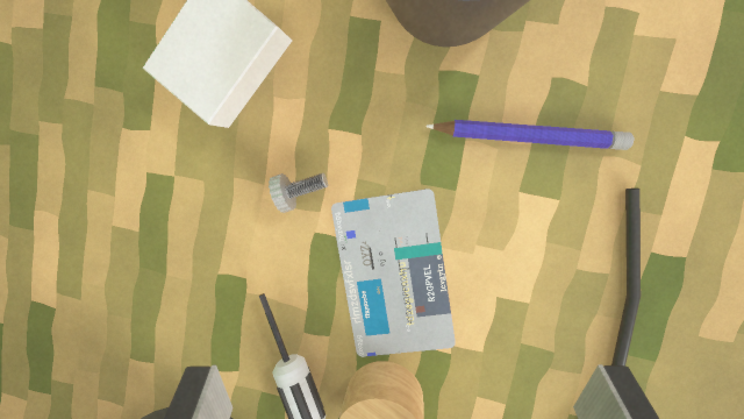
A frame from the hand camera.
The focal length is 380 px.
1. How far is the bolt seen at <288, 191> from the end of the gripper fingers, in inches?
around 4.5in
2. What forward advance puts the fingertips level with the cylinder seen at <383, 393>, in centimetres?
around 4.0cm
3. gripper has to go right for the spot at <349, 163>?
no
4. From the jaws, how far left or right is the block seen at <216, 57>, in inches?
left by 3.2in
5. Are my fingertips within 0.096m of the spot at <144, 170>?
no
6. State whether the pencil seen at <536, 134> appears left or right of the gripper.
right
